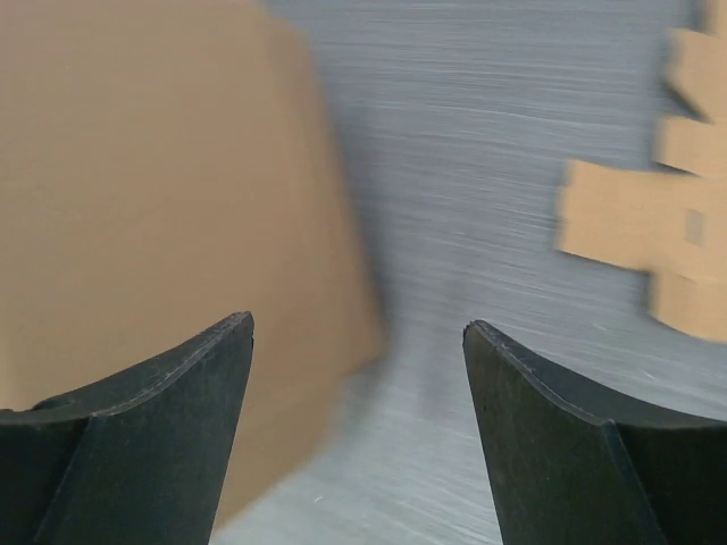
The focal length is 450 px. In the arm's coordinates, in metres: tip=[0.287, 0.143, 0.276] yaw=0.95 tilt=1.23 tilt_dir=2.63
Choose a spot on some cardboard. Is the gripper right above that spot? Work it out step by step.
Cardboard: at (657, 224)
Going straight down, the gripper lands at: (446, 388)
Gap right in the picture ≈ 0.182 m
Gap up in the picture ≈ 0.128 m
Picture right, in the arm's axes = (cos(yaw), sin(yaw)) = (cos(0.95), sin(0.95)) = (0.582, 0.813)
Picture up, in the arm's axes = (-sin(yaw), cos(yaw)) = (-0.813, 0.582)
Move = gap right × picture right + gap up × picture up = 0.182 × (0.582, 0.813) + 0.128 × (-0.813, 0.582) = (0.002, 0.222) m
New position = tip + move = (0.287, 0.143) + (0.002, 0.222) = (0.289, 0.365) m
Distance to move = √(0.002² + 0.222²) = 0.222 m
Lined up (within 0.02 m)? 0.222 ≥ 0.02, so no
